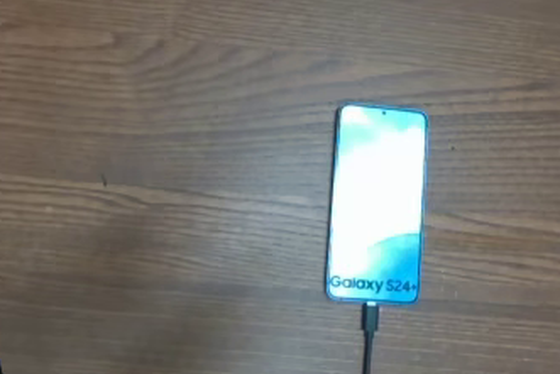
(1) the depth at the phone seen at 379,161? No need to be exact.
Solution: 45 centimeters.
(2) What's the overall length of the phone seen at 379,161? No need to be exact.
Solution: 16 centimeters.
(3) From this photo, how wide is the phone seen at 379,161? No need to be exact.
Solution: 8 centimeters.
